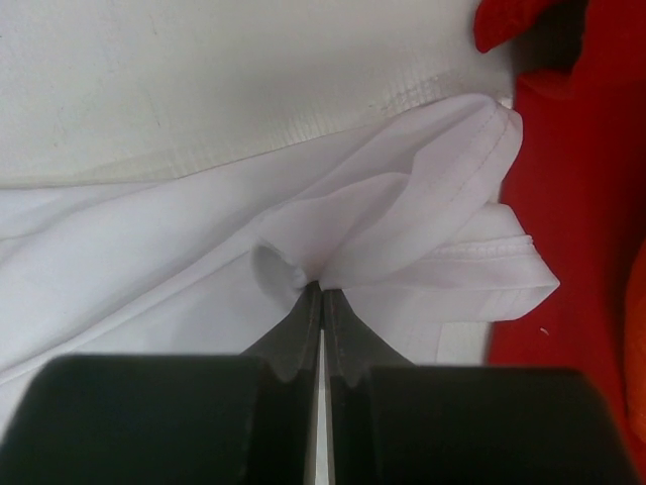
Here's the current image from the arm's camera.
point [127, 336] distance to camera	8.5 in
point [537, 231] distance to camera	6.9 in
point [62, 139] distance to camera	7.4 in
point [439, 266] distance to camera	7.2 in
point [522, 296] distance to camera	7.0 in
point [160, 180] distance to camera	7.4 in
